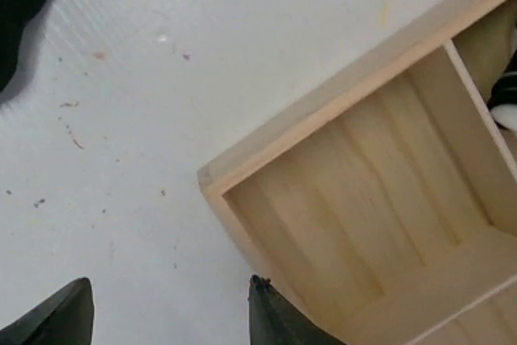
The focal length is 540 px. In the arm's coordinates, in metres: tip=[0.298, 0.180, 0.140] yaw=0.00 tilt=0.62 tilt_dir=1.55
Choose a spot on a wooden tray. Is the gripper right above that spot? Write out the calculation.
Wooden tray: at (442, 241)
Spot straight below the gripper: (176, 196)
Error right in the image ≈ 0.139 m
Error up in the image ≈ -0.025 m
Image right, in the arm's axes = (cos(yaw), sin(yaw)) = (cos(0.00), sin(0.00)) = (1.000, 0.000)
Image up, in the arm's axes = (-sin(yaw), cos(yaw)) = (0.000, 1.000)
Move = error right · image right + error up · image up = 0.139 · (1.000, 0.000) + (-0.025) · (0.000, 1.000) = (0.139, -0.025) m
New position = tip + move = (0.298, 0.180) + (0.139, -0.025) = (0.437, 0.155) m
Length of the move = √(0.139² + (-0.025)²) = 0.141 m
Lined up (within 0.02 m)? 0.141 ≥ 0.02, so no
